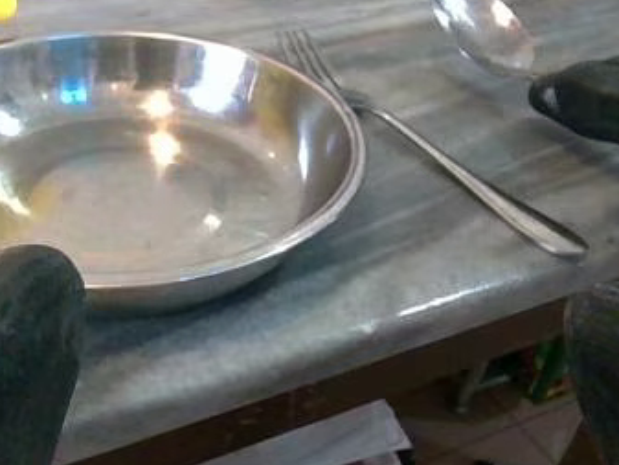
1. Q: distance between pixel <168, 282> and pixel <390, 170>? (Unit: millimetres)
About 137 mm.
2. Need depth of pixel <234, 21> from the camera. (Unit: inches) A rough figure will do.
About 16 in.
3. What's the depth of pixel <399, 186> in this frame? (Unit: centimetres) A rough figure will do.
About 29 cm.
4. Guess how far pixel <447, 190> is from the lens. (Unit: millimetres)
About 291 mm.
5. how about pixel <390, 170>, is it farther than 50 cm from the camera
No.
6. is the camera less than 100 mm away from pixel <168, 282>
No.
